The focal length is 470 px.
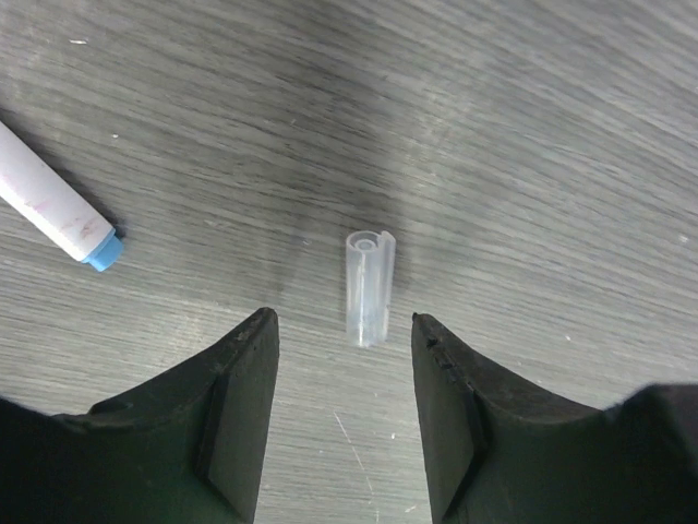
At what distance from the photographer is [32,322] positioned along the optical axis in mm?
149

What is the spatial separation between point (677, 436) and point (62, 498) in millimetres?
53

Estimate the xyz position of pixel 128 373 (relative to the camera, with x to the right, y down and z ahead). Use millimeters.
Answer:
(-79, 40, 168)

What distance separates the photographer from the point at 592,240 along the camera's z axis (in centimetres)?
15.5

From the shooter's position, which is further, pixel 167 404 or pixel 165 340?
pixel 165 340

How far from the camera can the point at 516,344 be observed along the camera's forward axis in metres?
0.18

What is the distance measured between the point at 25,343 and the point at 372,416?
0.13m

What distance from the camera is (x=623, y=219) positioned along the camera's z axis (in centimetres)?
15.1

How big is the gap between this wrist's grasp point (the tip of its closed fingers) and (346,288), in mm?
12

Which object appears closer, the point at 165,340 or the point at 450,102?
the point at 450,102

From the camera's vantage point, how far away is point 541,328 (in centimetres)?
17.7

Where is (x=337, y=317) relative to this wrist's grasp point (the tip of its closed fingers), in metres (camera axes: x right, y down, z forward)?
(-0.002, 0.000, 0.013)

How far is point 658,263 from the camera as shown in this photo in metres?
0.17

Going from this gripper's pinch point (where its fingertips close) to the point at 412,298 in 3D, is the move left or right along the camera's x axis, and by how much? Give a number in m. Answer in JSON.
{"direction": "right", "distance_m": 0.024}

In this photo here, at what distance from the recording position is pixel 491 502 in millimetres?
67

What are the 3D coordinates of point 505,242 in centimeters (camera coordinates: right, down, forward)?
(5.0, -0.6, 15.1)

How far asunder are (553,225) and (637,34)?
56 mm

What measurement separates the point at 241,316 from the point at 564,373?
0.444 ft

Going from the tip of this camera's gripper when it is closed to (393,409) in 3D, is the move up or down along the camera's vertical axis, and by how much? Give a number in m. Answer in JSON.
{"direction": "down", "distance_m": 0.043}

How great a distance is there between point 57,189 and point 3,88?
0.97 inches

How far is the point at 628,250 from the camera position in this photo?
16.0 cm

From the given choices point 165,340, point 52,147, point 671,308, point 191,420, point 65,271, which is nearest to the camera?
point 191,420

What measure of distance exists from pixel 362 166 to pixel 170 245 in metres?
0.06

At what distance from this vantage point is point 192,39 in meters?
0.11

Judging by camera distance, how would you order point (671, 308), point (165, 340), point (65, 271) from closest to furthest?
point (65, 271) → point (165, 340) → point (671, 308)

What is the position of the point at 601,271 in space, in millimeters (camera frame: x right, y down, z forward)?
(88, 3, 164)

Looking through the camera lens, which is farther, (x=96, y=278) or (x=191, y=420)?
(x=96, y=278)
